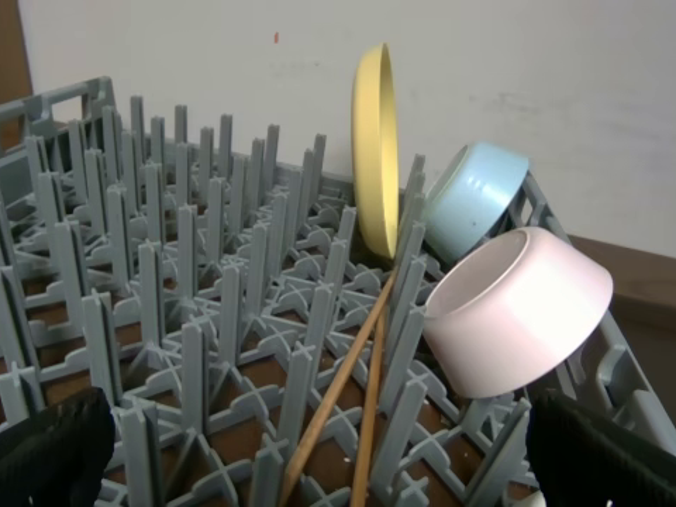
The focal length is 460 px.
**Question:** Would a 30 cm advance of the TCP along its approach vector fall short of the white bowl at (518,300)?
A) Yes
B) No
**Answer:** B) No

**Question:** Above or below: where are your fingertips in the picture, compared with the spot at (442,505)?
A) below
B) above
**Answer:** B) above

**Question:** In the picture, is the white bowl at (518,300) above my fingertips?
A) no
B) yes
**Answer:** B) yes

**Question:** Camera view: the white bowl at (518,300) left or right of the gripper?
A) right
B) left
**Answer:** A) right

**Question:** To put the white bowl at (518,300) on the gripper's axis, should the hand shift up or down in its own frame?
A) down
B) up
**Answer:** A) down

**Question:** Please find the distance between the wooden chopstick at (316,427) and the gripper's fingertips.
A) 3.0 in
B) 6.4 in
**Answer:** B) 6.4 in

